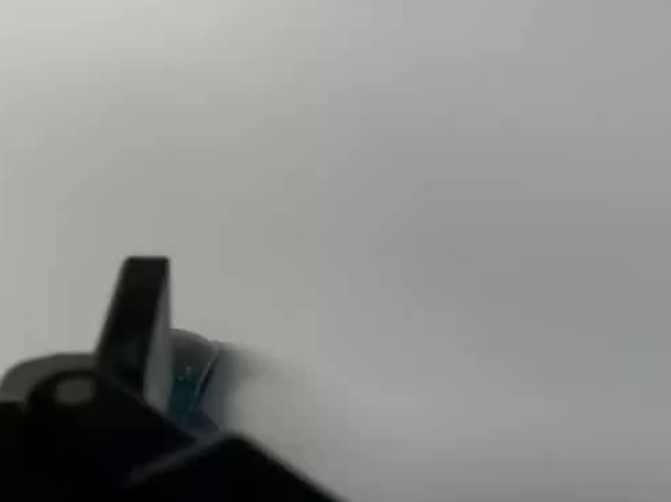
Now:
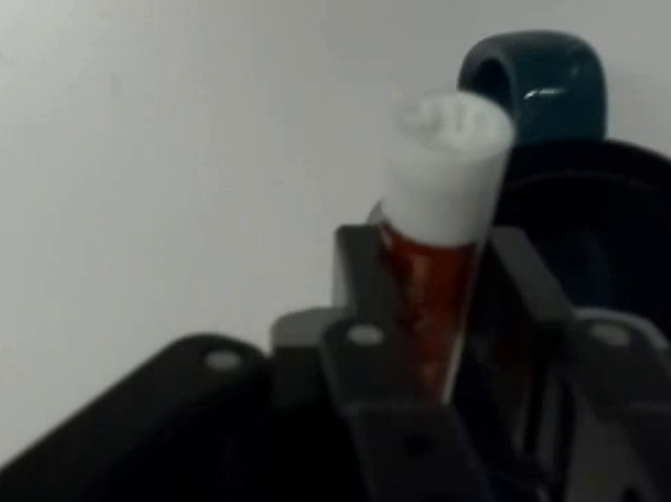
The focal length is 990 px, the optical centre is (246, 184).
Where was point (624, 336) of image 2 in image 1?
on the gripper
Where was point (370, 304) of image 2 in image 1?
on the gripper
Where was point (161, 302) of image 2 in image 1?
out of view
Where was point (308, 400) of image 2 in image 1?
on the gripper
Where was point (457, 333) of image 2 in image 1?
on the gripper
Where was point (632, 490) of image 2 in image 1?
on the gripper
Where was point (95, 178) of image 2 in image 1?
out of view
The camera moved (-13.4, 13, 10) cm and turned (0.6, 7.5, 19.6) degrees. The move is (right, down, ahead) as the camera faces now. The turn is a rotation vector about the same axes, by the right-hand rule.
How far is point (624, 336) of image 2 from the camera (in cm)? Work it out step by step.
In image 1: it moves with the camera, so can't triangulate
Depth ≈ 12.8 cm
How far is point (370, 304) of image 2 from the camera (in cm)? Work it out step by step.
In image 1: it moves with the camera, so can't triangulate
Depth ≈ 14.0 cm
